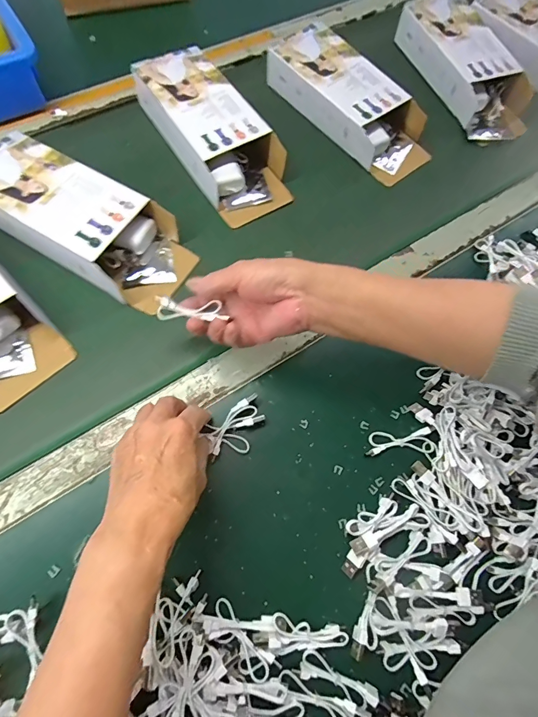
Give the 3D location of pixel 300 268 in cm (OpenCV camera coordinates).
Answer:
(2.6, -7.3, 30.9)

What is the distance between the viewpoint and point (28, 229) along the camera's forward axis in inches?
15.65

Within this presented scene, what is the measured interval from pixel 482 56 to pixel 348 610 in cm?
72.1

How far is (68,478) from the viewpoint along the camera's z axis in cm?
35.5

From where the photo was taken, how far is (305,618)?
326mm

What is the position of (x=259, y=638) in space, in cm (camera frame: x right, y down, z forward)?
(-0.8, 22.4, 30.5)

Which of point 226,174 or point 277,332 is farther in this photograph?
point 226,174

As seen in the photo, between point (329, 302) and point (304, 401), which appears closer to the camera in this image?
point (329, 302)

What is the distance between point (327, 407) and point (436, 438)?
0.363 ft

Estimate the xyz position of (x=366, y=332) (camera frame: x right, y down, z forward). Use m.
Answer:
(0.079, -0.021, 0.309)

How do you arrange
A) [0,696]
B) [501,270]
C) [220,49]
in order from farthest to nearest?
[220,49] → [501,270] → [0,696]

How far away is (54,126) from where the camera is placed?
1.682ft

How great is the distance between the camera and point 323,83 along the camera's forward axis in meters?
0.51

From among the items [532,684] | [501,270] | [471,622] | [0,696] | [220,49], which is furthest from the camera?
[220,49]

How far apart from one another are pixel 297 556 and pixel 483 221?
0.46m

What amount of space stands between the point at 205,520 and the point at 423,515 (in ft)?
0.66

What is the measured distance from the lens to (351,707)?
0.30m

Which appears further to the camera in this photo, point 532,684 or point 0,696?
point 0,696

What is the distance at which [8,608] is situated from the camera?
30.3 cm

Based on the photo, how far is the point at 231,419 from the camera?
1.207ft

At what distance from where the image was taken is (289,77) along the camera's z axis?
531mm

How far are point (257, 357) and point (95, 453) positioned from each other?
186 mm

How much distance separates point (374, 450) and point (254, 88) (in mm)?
575
